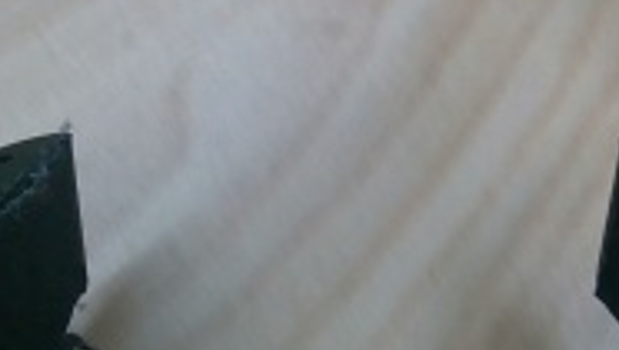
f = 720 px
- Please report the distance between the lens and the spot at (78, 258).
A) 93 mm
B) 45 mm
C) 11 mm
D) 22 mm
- A
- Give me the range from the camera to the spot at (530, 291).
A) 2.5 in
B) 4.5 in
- B
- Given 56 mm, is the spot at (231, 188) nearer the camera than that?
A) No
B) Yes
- A
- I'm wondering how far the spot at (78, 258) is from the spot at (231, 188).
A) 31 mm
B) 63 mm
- A
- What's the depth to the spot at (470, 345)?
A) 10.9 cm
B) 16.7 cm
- A
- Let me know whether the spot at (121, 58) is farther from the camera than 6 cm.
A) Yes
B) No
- A
